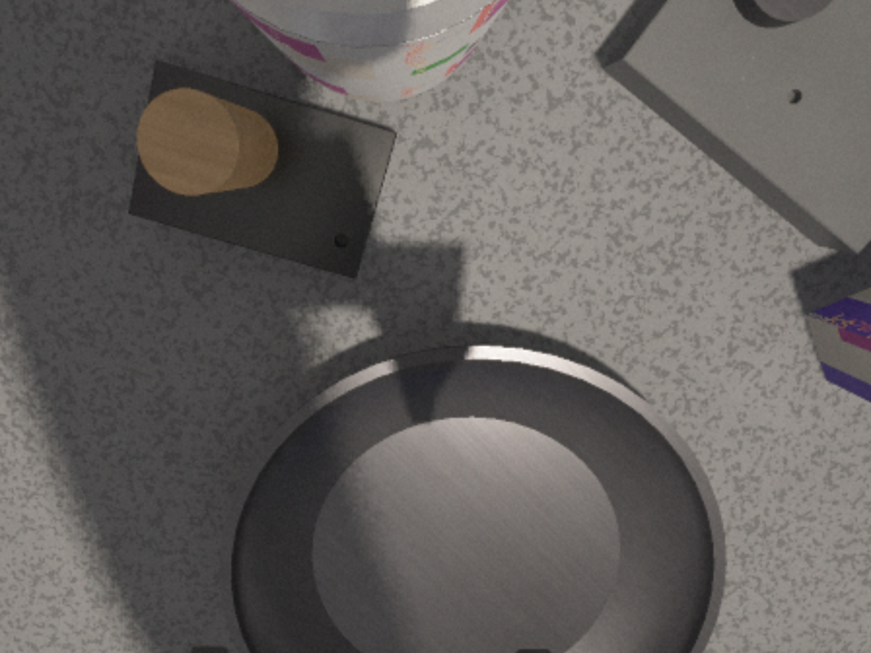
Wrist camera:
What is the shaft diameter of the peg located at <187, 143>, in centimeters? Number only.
2.5
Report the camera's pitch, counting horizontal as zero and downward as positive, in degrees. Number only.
75
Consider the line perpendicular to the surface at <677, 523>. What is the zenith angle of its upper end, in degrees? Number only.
28
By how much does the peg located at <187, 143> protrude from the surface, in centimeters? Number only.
5.3
